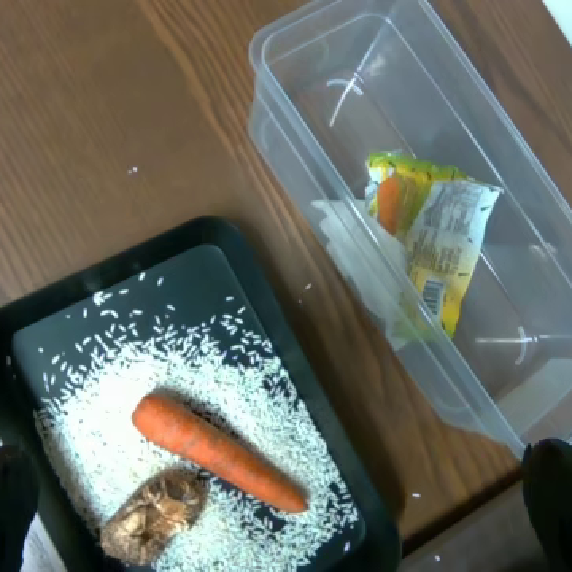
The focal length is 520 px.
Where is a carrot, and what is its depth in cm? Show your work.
Position in the image: (167, 421)
Edges: (136, 407), (304, 497)
Size in pixels = sqrt((304 - 136)^2 + (497 - 407)^2) = 191 px
Real size ≈ 13.2 cm
Distance = focal length * real size / size in pixels = 520 * 13.2 / 191 = 35.9 cm
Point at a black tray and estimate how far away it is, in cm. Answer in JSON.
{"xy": [11, 390], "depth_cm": 33.6}
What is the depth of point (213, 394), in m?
0.367
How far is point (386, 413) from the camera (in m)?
0.397
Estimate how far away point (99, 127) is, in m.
0.384
